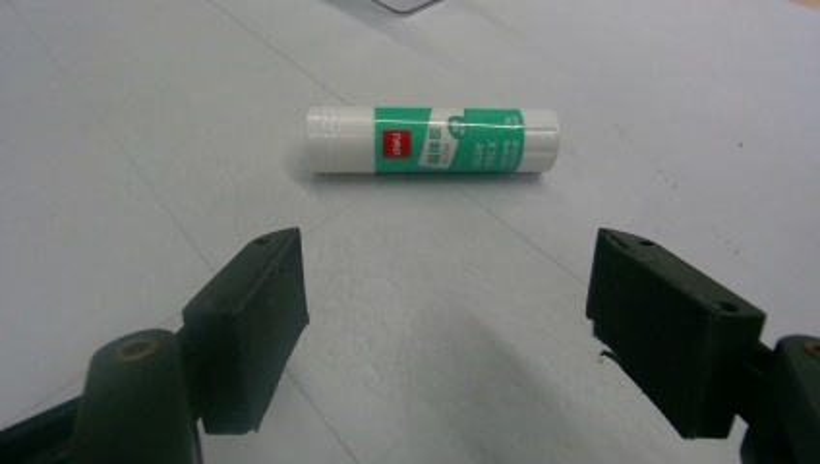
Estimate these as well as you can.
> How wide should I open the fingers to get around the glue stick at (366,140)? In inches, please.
0.9
